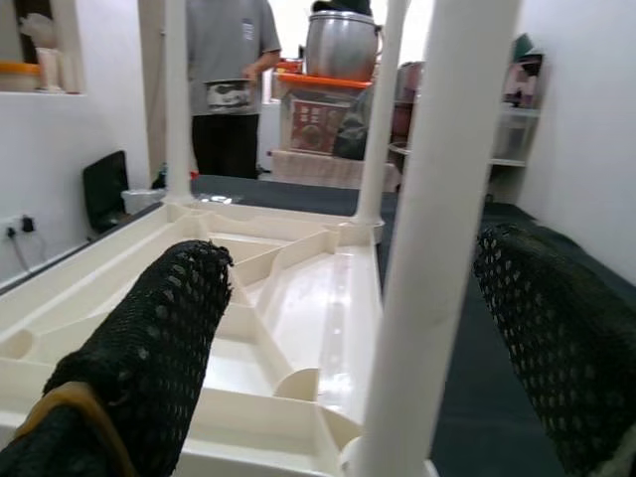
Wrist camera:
### The spot at pixel x=245, y=276 farther than the spot at pixel x=541, y=292 by?
approx. 37.2 centimetres

### What's the camera depth reading for the spot at pixel x=177, y=324?
approx. 7.2 centimetres

### Compare the depth of the spot at pixel x=263, y=265 and the spot at pixel x=439, y=276. Which is farther?
the spot at pixel x=263, y=265

